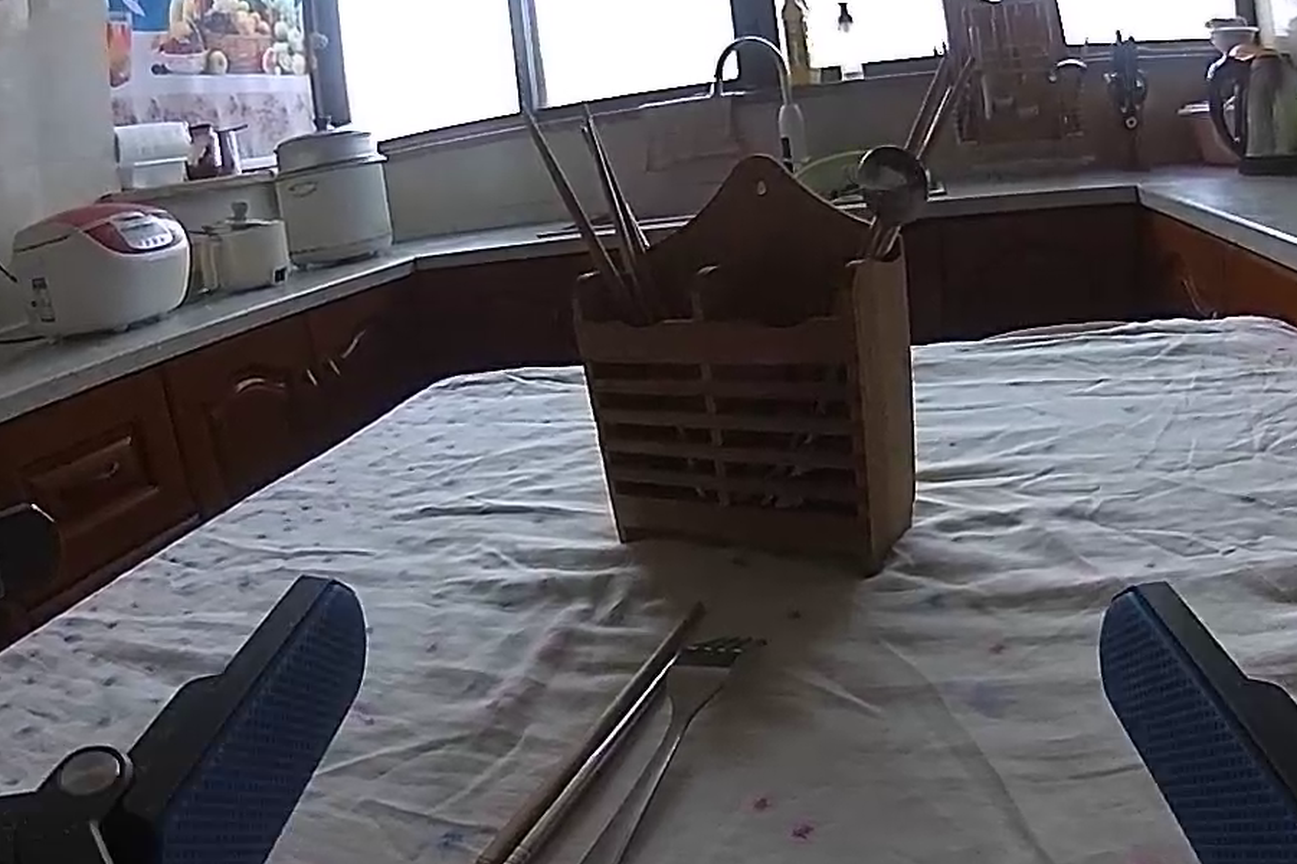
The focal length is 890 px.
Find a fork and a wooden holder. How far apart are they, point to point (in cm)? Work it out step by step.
Fork: at (696, 673), depth ≈ 32.0 cm
Wooden holder: at (760, 419), depth ≈ 39.4 cm
Gap in the image plane ≈ 9.4 cm
Depth gap = 39.4 - 32.0 = 7.4 cm
Straight-line distance = √(gap in the image plane² + depth gap²) = √(9.4² + 7.4²) = 12.0 cm
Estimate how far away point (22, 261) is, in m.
1.182
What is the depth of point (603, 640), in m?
0.349
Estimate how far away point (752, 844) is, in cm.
22.6
